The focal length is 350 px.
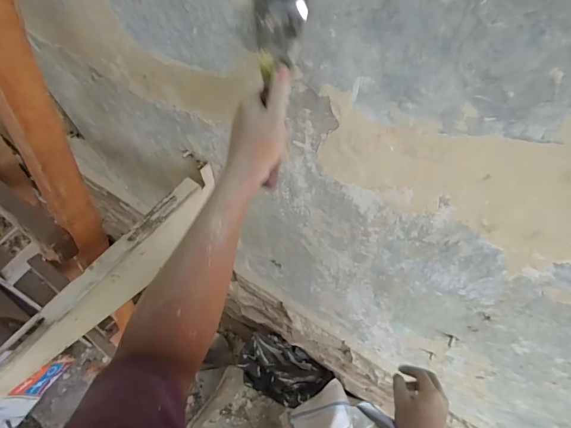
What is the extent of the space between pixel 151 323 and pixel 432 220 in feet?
1.164

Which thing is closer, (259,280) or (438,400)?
(438,400)

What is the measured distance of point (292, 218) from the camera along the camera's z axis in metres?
0.683

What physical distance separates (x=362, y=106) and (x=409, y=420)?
0.411m

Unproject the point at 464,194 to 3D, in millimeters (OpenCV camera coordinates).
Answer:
(200, -22, 396)

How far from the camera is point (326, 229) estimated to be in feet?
2.122

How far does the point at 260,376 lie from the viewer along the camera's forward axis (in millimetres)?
1362

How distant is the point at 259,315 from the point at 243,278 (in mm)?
310

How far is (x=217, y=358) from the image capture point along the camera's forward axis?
213.8 centimetres

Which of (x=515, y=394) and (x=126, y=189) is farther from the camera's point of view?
(x=126, y=189)

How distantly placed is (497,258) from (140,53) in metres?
0.597

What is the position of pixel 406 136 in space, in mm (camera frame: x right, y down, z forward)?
(129, -83, 379)

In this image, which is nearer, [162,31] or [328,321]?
[162,31]

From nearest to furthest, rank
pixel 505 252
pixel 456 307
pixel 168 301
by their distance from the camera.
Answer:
pixel 168 301, pixel 505 252, pixel 456 307

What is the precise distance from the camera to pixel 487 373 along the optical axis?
0.684m

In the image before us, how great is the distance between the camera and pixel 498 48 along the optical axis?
0.270 meters

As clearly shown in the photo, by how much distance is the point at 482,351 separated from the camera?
2.084 ft

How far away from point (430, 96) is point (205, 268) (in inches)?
10.58

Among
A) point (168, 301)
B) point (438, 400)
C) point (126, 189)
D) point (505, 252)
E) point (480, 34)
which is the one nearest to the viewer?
point (480, 34)

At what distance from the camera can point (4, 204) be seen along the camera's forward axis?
703 mm

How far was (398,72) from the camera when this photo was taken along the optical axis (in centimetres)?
33.0

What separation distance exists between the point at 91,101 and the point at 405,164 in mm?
806

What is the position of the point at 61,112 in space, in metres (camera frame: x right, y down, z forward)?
(-0.670, -0.303, 1.062)
